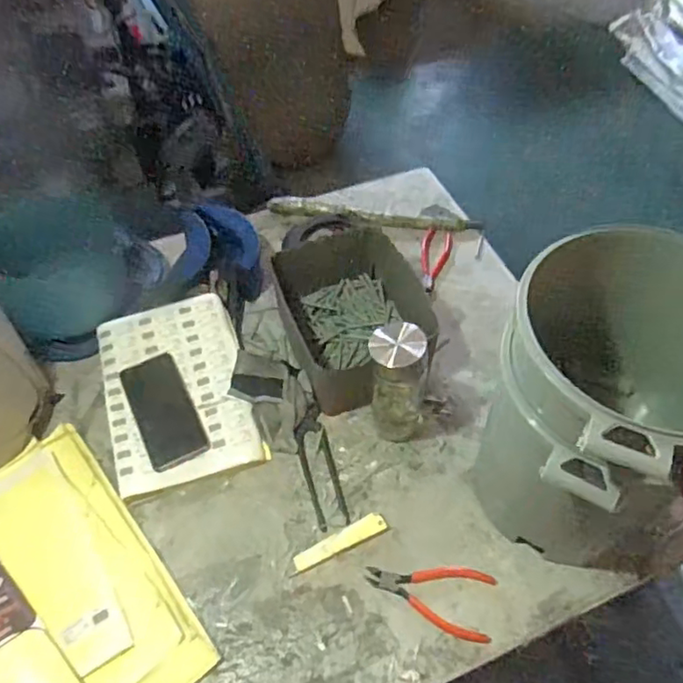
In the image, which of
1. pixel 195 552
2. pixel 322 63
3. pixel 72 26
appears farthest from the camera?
pixel 322 63

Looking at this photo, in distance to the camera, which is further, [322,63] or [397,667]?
[322,63]

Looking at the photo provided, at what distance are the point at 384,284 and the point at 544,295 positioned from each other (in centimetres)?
27.0

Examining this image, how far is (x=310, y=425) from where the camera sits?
2.799 ft

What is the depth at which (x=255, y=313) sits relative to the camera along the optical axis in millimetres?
1003

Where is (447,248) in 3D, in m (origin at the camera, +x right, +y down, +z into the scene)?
(0.185, -0.164, 1.077)

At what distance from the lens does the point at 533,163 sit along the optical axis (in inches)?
98.44

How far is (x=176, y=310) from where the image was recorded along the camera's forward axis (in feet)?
3.12

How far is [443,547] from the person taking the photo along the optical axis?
0.75m

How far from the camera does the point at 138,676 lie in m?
0.66

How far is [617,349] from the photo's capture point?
732mm

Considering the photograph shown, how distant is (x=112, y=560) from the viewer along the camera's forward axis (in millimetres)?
735

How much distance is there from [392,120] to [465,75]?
367 millimetres

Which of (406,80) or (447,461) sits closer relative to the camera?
(447,461)

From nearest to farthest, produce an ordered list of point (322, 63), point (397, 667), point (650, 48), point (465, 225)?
point (397, 667) < point (465, 225) < point (322, 63) < point (650, 48)

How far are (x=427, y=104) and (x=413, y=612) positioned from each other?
2309 mm

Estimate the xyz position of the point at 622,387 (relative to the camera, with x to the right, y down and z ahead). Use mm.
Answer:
(338, 55, 737)

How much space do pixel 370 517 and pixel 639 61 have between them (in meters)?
2.47

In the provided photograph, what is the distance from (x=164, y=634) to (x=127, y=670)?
0.158 feet

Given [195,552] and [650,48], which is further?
[650,48]

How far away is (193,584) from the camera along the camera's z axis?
0.73 metres

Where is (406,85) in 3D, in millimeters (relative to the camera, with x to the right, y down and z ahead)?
(272, -1078, 2589)

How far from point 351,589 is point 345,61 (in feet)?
5.56
